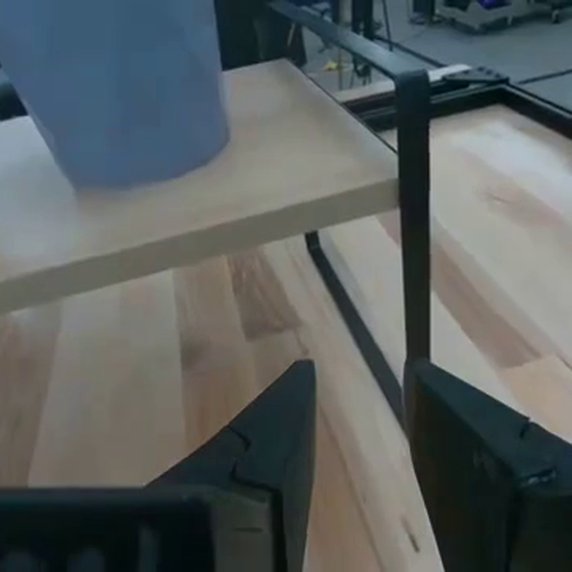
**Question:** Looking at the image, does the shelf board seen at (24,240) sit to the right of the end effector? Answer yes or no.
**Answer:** no

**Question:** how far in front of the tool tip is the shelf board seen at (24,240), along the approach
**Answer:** Along where the gripper points, the separation between its tips and the shelf board seen at (24,240) is 7.7 centimeters.

